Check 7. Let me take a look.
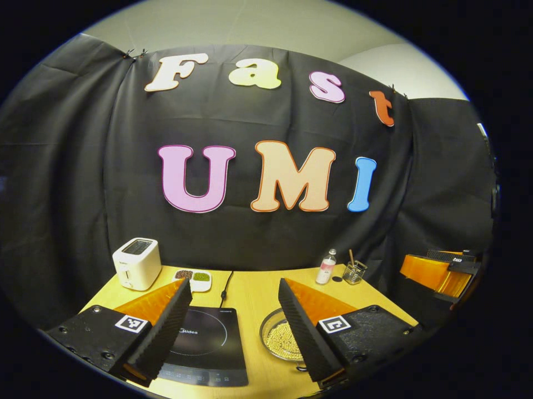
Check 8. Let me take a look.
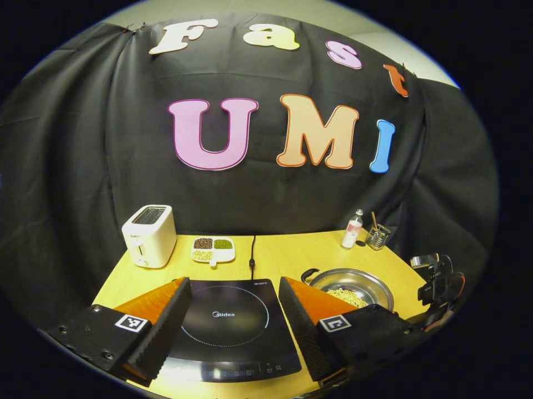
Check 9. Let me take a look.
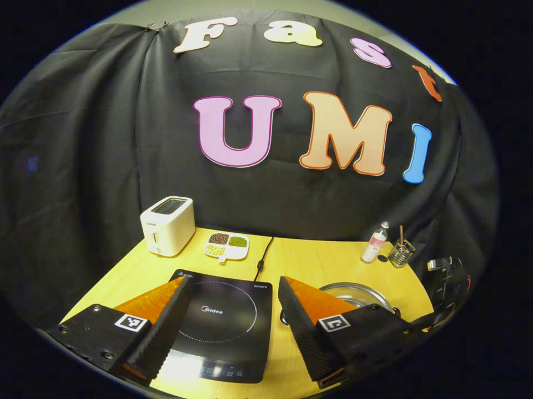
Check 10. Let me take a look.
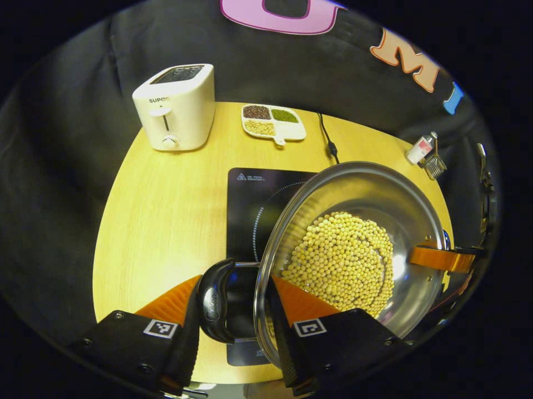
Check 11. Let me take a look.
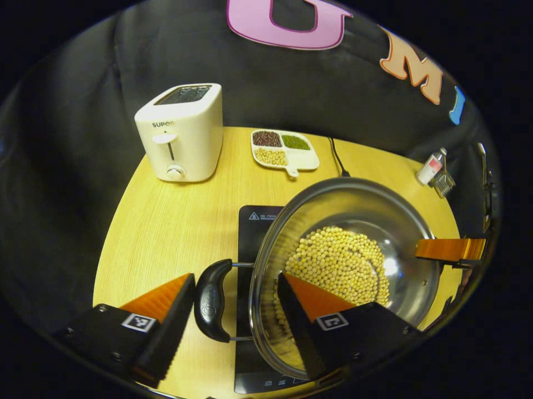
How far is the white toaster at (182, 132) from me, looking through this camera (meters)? Depth: 0.216 m.
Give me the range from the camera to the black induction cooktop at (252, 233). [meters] Maybe 0.225 m.
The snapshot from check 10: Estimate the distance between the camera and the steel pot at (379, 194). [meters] Around 0.192 m.
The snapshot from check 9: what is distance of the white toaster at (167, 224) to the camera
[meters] That's 0.428 m.
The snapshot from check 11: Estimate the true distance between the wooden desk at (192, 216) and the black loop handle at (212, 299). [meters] It comes to 0.181 m.
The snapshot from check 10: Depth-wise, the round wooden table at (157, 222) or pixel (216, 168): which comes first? Should be the round wooden table at (157, 222).
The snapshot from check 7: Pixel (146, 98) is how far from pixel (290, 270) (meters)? 1.096 m or so.
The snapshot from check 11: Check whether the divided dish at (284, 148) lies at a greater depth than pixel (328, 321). yes
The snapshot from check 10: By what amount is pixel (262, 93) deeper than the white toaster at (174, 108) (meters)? I'd say 0.180 m.
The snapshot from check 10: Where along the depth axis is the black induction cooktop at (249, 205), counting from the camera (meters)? Around 0.239 m.
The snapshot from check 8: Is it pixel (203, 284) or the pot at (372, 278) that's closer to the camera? Closer: pixel (203, 284)
